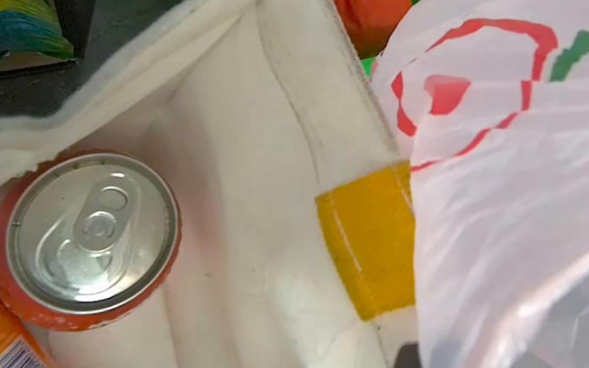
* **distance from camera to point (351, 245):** 16 cm
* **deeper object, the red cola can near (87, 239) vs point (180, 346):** point (180, 346)
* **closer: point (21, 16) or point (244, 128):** point (244, 128)
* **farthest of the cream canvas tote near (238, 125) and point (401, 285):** the cream canvas tote near (238, 125)
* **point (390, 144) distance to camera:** 14 cm
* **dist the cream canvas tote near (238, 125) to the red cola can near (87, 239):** 7 cm
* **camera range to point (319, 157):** 16 cm
